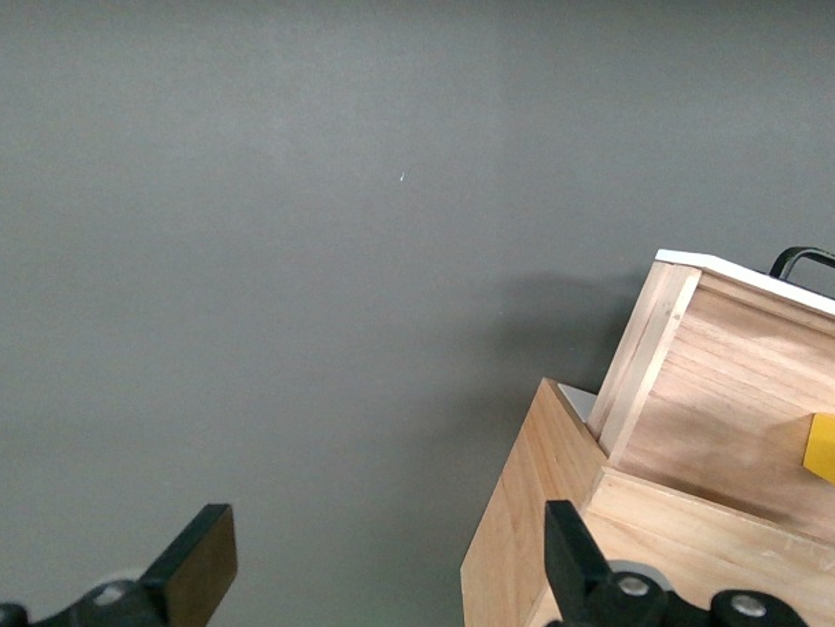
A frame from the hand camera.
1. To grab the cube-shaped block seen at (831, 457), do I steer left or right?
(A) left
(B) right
(B)
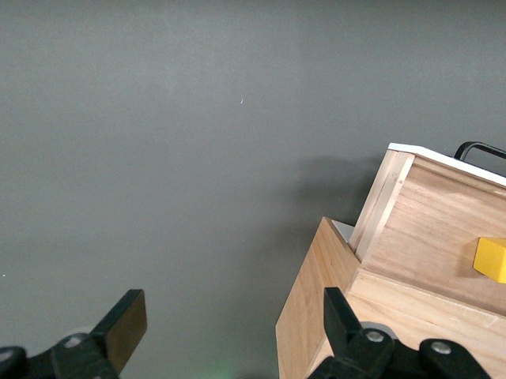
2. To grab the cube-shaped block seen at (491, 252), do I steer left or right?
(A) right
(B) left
(A)
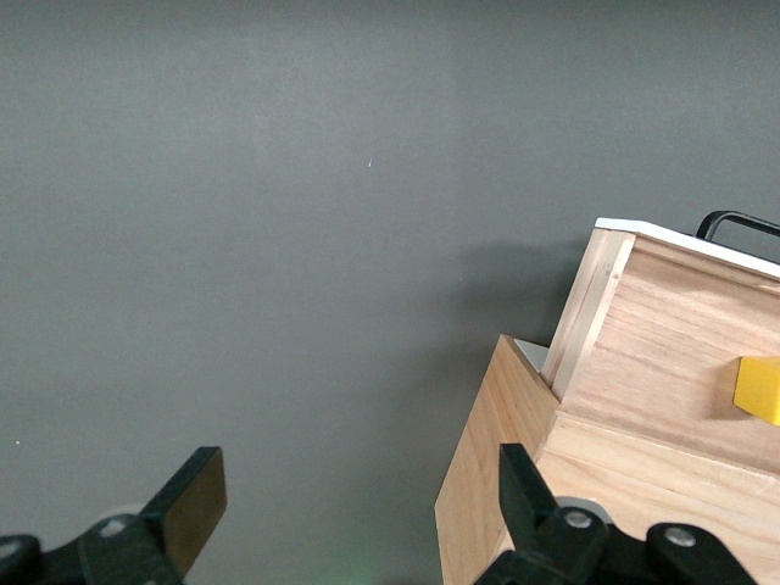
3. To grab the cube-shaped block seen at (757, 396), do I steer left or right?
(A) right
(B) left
(A)
